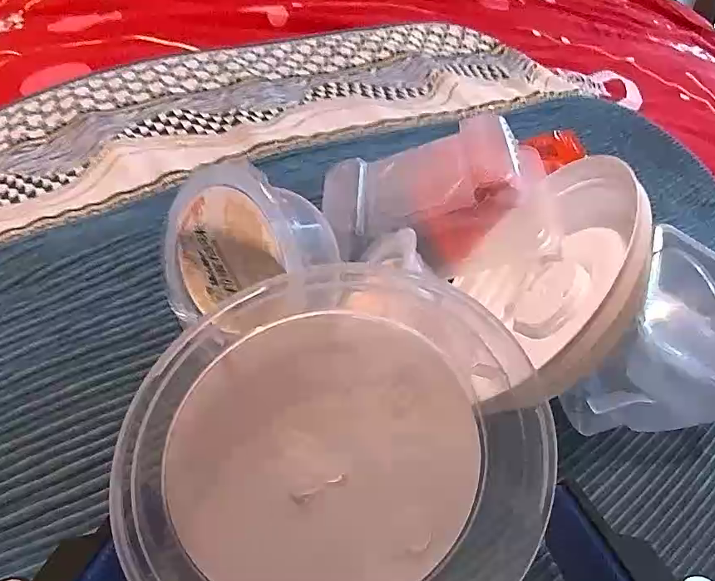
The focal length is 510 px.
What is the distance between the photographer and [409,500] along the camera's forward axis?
0.337ft

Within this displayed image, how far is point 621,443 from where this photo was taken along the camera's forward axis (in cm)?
15.5

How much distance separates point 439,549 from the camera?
3.94 inches

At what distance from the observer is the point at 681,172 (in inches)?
12.79

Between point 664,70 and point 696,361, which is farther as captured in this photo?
point 664,70

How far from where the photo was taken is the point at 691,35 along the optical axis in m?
0.848

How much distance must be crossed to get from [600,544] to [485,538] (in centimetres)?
2.9

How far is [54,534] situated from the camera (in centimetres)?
11.6

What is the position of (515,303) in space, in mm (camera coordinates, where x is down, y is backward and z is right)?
(3, -133, 42)

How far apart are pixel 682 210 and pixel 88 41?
1.669ft

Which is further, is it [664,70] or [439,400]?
[664,70]

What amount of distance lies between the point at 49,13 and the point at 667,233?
2.328 ft

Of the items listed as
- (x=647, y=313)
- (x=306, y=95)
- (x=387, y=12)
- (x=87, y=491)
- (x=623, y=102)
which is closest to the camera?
(x=87, y=491)

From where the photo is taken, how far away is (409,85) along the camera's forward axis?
36.1cm

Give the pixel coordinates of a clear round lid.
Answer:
(332, 489)

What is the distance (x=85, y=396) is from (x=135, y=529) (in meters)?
0.077

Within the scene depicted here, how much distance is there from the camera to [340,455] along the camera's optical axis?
103 mm

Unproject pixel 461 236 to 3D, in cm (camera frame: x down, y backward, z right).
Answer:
(-1.8, -16.4, 3.3)
